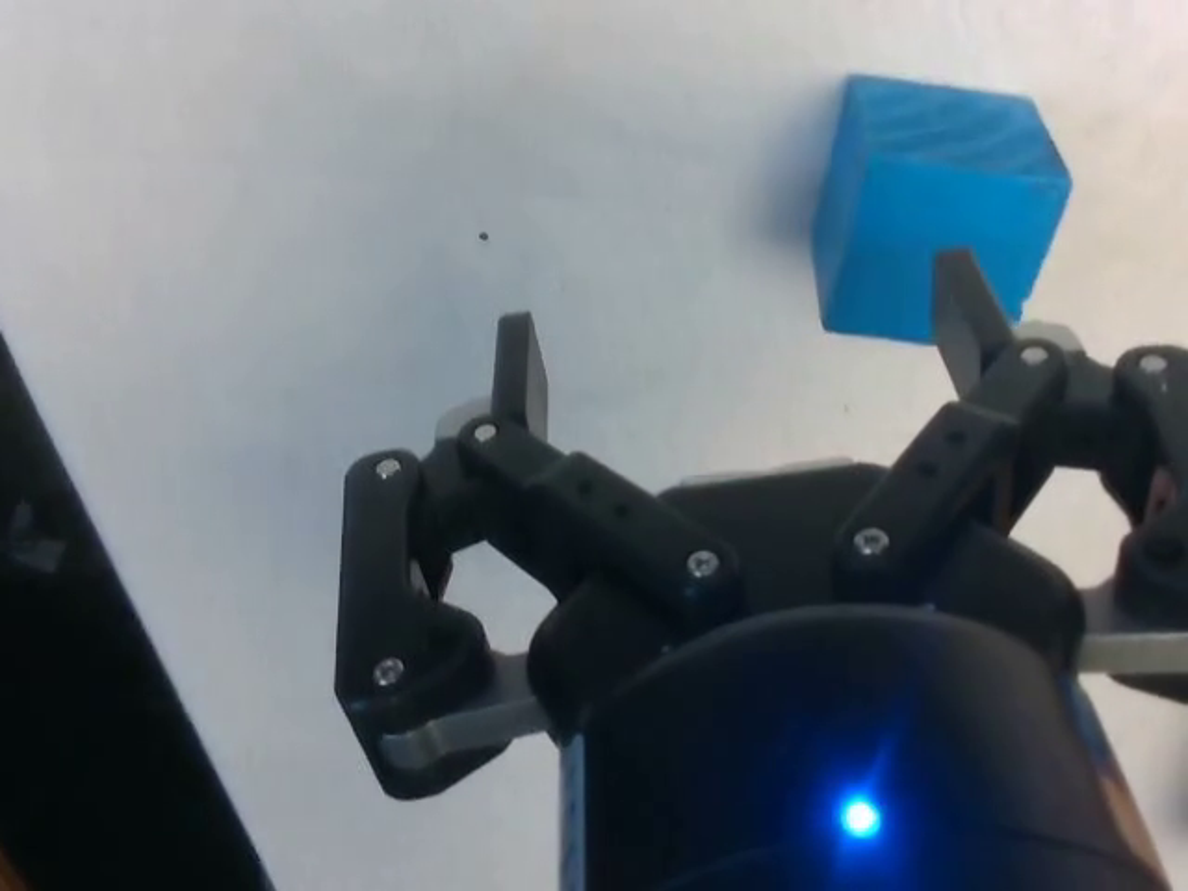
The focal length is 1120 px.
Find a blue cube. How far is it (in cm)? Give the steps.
Position in the image: (938, 206)
Edge pixels: (922, 342), (958, 89)
Size in the image = sqrt((958 - 922)^2 + (342 - 89)^2) = 256 px
Actual size: about 6.7 cm
Distance from the camera = focal length * actual size / size in the image = 1120 * 6.7 / 256 = 29.3 cm
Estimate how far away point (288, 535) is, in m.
0.435
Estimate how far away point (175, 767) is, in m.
1.484
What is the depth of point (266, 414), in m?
0.397
